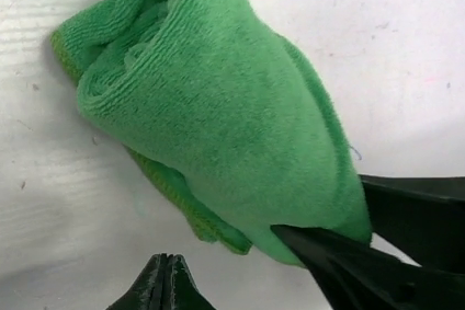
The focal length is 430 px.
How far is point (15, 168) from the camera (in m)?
0.171
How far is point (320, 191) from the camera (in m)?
0.175
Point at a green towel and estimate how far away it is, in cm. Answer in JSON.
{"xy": [218, 107], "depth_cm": 14.2}
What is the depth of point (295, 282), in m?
0.277
